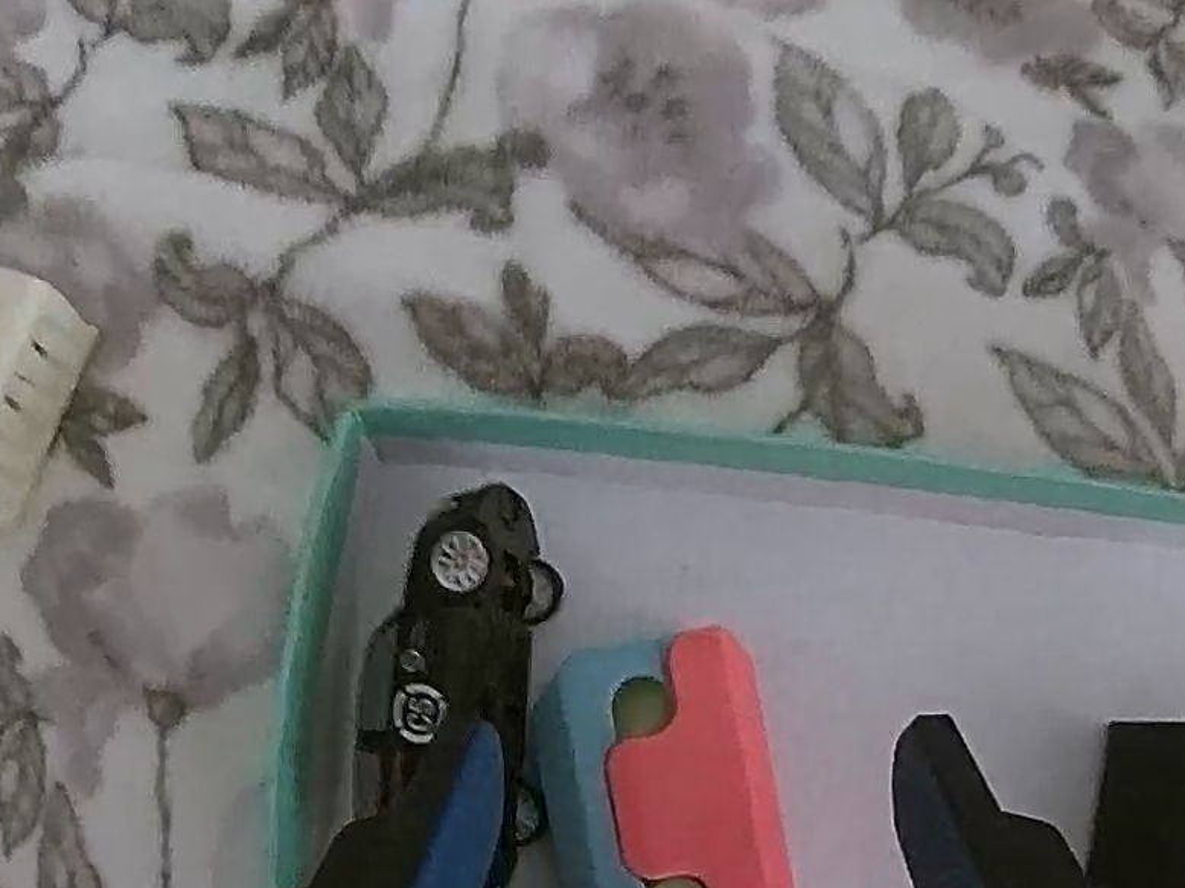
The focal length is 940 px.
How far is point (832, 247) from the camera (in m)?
0.22
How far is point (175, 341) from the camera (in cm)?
18.4
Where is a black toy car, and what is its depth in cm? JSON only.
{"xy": [453, 657], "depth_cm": 15.1}
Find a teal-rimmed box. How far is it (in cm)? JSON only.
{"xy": [331, 550], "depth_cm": 15.9}
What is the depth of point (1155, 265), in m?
0.24
